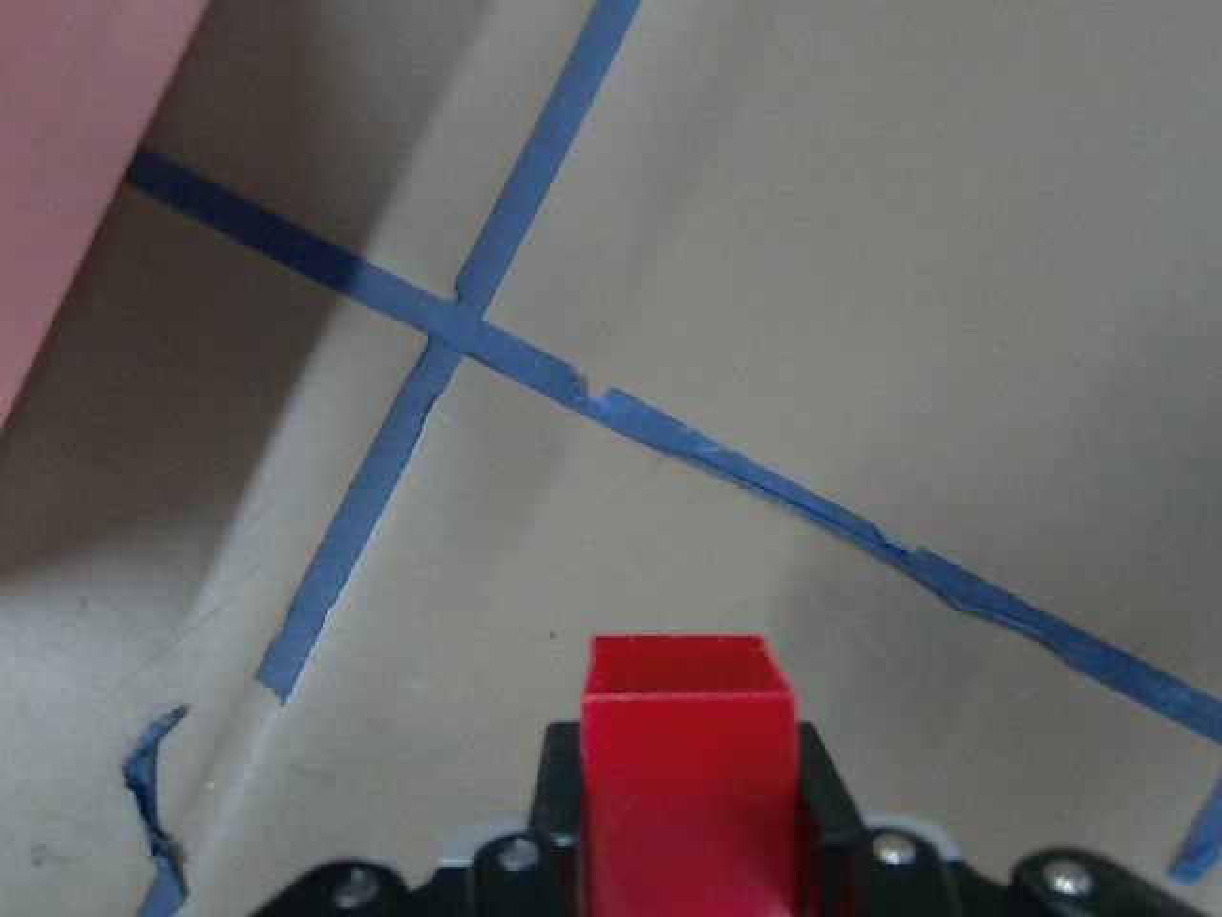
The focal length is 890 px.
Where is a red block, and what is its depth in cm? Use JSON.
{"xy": [690, 736], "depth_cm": 13.4}
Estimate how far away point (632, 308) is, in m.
0.225
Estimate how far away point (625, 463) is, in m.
0.227
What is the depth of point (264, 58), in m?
0.220
